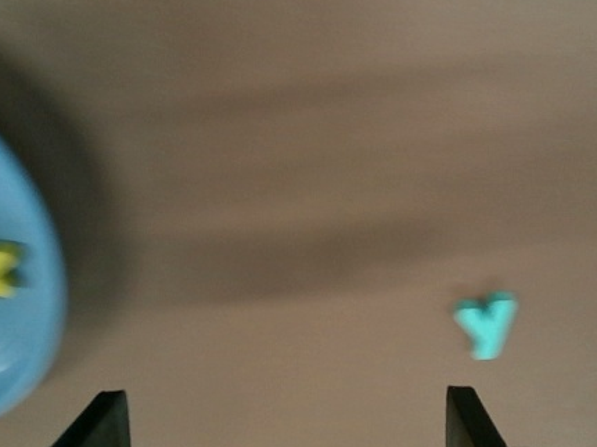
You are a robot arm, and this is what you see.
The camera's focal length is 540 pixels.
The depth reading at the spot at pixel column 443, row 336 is 10 inches.
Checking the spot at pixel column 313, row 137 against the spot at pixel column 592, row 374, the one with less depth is the spot at pixel column 313, row 137.
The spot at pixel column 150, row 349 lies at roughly 10 inches from the camera.
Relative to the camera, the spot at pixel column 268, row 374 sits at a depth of 11 inches.
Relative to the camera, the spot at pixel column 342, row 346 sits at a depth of 10 inches.
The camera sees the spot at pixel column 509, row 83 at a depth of 8 inches.
